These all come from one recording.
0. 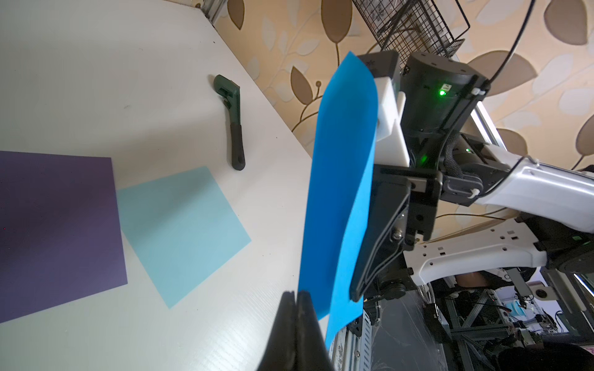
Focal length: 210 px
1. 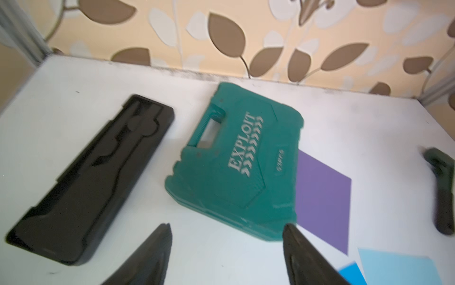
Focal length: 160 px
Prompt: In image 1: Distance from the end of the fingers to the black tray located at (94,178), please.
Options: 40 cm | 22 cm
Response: 22 cm

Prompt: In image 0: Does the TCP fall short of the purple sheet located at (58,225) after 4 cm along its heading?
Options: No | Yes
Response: Yes

